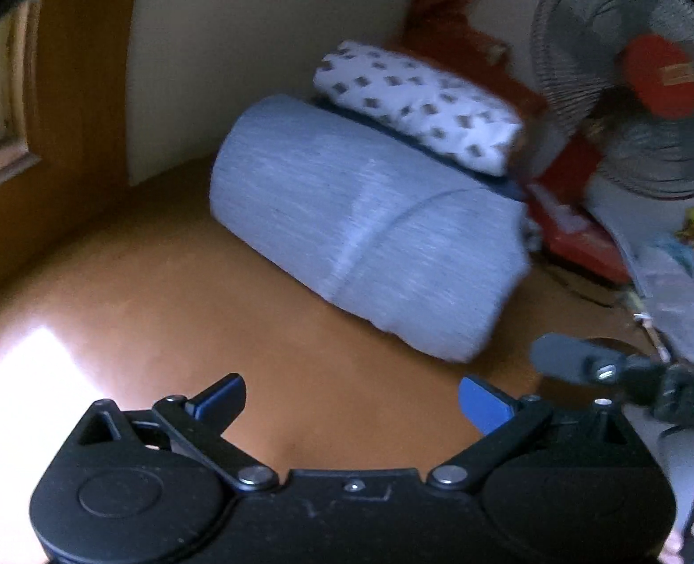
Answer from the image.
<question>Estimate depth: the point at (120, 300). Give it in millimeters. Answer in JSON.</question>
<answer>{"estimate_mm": 208}</answer>
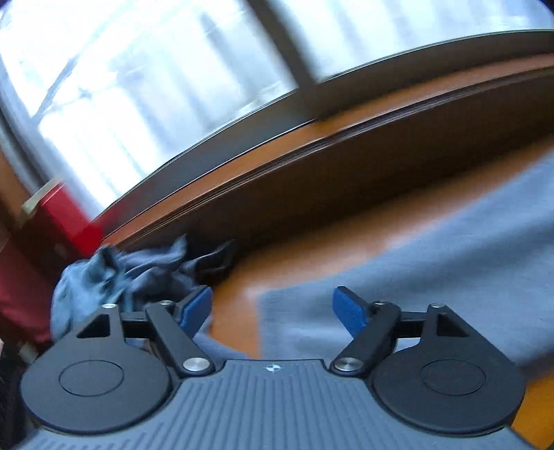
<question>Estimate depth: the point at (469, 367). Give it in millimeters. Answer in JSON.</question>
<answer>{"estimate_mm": 51}</answer>
